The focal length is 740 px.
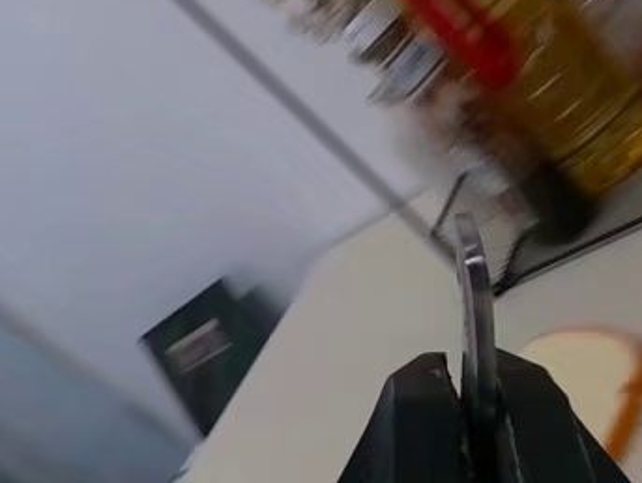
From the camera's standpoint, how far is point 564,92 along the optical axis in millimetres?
455

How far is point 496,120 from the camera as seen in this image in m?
0.452

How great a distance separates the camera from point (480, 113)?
1.490 ft

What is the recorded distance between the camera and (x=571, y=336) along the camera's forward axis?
37.3cm

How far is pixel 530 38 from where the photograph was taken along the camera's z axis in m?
0.448

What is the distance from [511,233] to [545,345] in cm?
15.1

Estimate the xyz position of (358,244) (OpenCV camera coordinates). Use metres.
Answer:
(0.044, 0.004, 0.851)

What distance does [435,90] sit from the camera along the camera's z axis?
463 mm

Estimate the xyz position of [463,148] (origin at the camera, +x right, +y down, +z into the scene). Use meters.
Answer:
(0.091, -0.059, 0.470)

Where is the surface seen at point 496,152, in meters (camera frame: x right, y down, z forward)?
(0.109, -0.055, 0.454)

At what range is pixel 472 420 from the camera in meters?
0.079

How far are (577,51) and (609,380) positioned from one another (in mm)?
216

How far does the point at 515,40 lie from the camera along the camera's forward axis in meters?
0.450

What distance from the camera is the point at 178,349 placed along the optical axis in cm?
122.6

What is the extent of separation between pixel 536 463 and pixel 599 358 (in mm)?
300

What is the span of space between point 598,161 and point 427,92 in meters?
0.118
